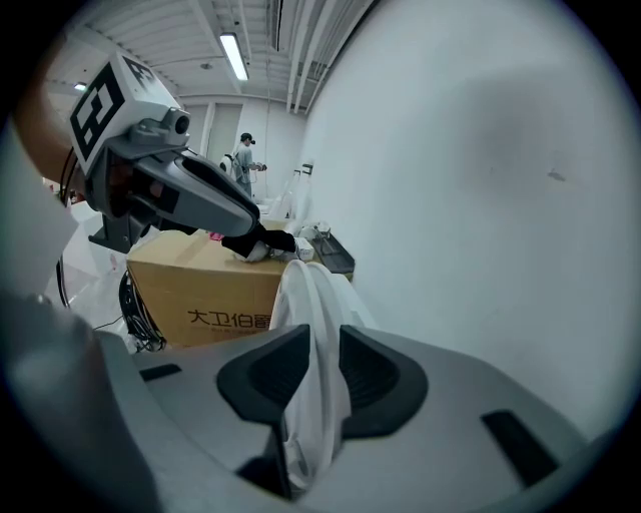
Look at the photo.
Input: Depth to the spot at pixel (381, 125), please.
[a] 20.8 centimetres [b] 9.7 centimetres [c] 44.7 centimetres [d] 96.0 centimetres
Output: [c]
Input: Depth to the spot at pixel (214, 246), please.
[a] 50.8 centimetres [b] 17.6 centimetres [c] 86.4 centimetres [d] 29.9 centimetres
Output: [a]
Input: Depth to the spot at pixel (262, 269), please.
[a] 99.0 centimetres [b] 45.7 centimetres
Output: [b]
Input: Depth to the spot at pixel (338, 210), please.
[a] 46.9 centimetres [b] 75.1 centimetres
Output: [b]
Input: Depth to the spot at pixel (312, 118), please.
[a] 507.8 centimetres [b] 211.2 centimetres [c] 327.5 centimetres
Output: [b]
